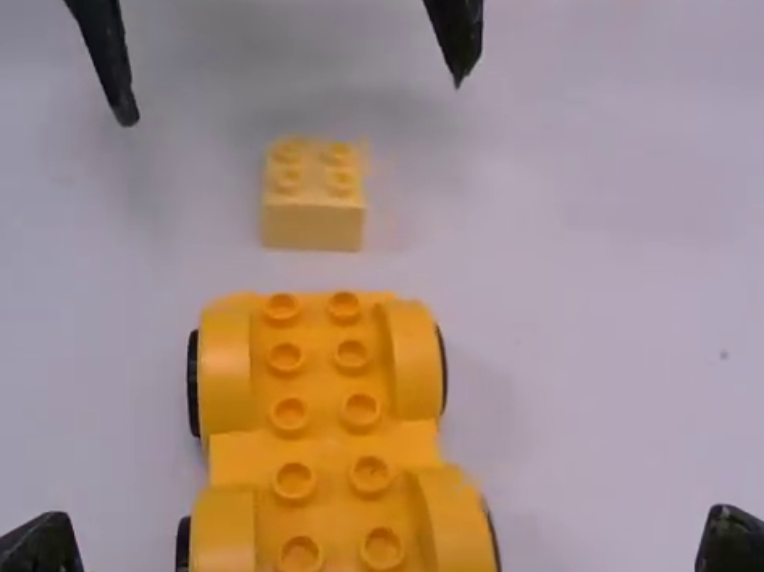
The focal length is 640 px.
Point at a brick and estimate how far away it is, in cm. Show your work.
Position in the image: (314, 194)
Edges: (261, 191), (364, 198)
Size in pixels = √((364 - 261)² + (198 - 191)²) = 103 px
True size ≈ 3.3 cm
Depth = focal length · true size / size in pixels = 640 · 3.3 / 103 = 20.5 cm
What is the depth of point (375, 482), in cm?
13.4
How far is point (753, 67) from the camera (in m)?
0.35
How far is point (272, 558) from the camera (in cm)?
12.1
